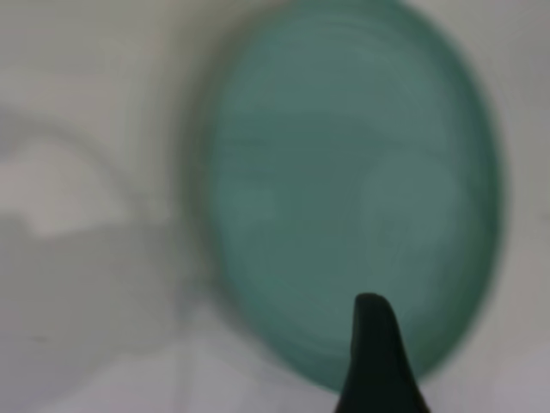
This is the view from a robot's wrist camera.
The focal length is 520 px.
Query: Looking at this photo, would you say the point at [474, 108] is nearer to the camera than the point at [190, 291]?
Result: nope
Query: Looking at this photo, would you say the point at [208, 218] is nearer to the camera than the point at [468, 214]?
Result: yep
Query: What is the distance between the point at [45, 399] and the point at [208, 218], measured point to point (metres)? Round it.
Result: approx. 0.10 meters
